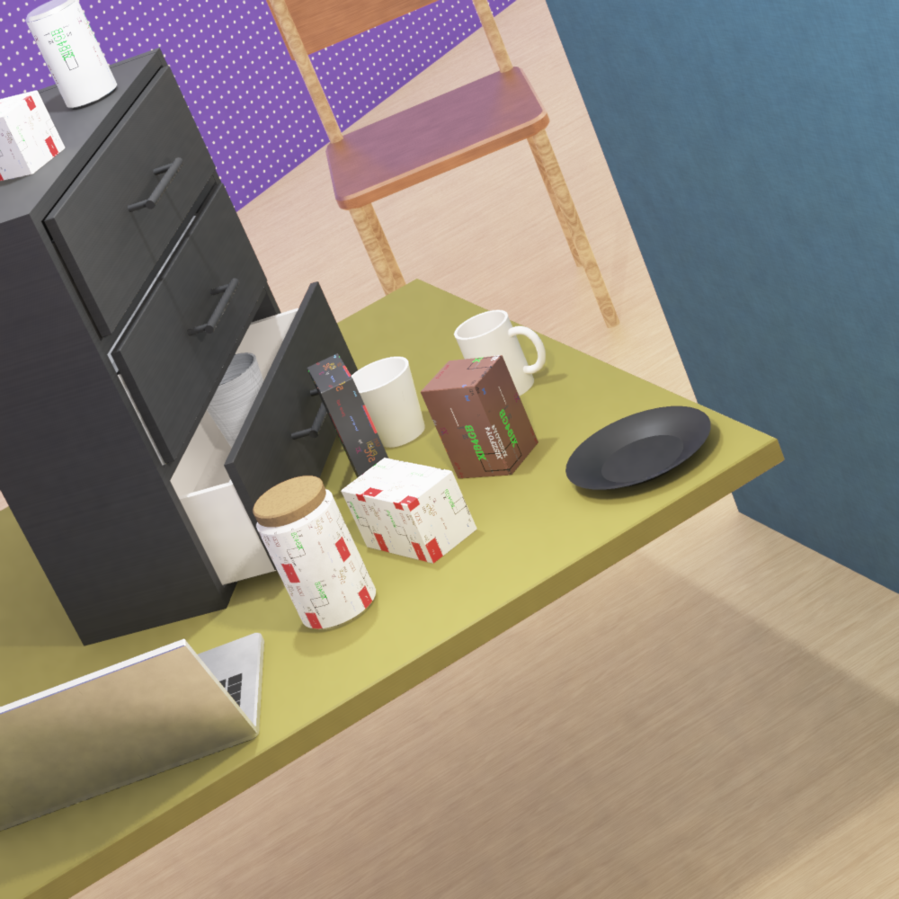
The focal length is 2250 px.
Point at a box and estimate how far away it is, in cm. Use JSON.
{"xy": [348, 413], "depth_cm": 258.0}
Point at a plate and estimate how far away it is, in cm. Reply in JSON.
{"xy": [638, 448], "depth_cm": 252.3}
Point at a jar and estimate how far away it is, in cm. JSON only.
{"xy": [314, 553], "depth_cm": 238.7}
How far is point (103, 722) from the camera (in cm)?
221.0
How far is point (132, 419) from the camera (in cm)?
247.1
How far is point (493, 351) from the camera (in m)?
2.750
